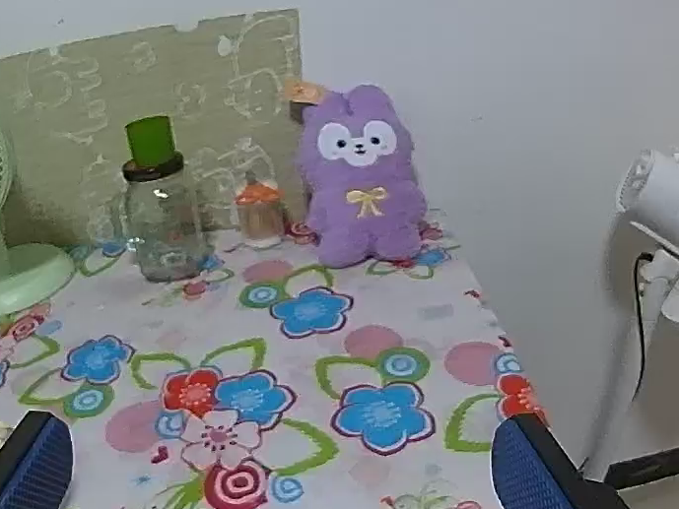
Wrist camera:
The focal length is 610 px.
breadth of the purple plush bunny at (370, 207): 12.3 centimetres
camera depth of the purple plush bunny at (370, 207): 66.4 centimetres
